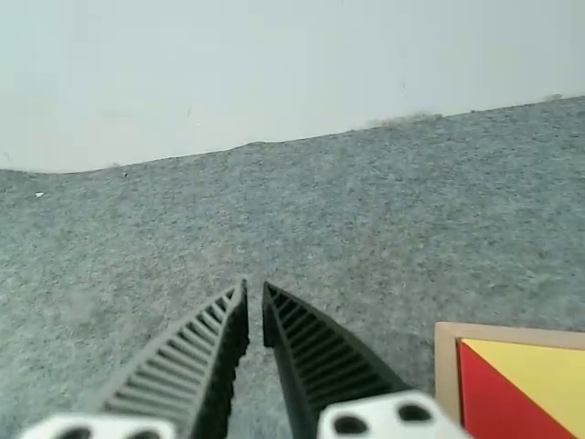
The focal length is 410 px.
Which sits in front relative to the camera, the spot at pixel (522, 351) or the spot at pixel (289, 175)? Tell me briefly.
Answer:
Should be the spot at pixel (522, 351).
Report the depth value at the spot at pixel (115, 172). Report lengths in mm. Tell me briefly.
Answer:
About 418 millimetres.
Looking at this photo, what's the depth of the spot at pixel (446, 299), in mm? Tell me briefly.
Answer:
Close to 223 millimetres.
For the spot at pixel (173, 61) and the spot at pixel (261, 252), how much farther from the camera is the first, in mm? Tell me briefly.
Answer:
Estimated 96 millimetres.
